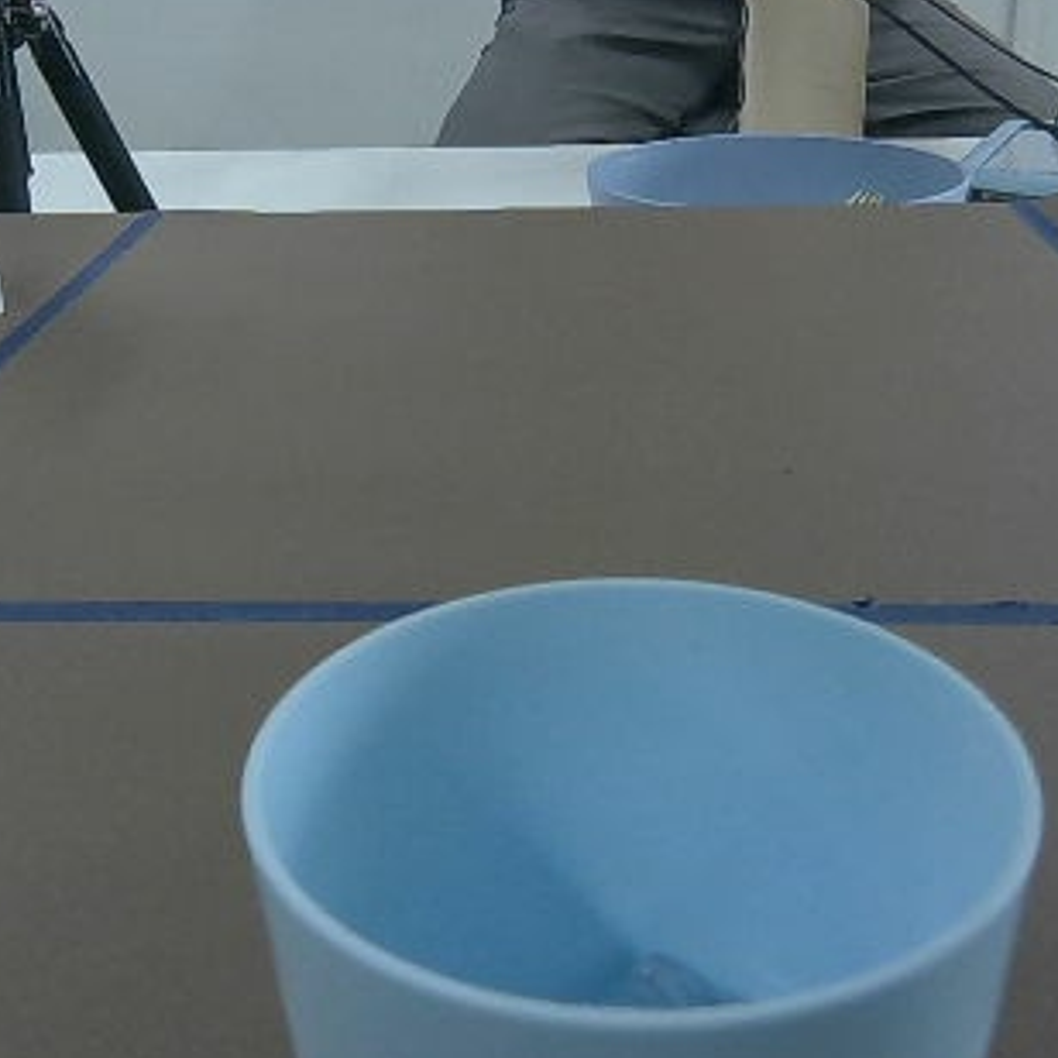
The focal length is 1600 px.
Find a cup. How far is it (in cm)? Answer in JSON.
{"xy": [644, 870], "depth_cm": 19.7}
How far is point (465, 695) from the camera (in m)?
0.19
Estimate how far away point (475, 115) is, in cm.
152.3
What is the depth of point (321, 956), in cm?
13.9
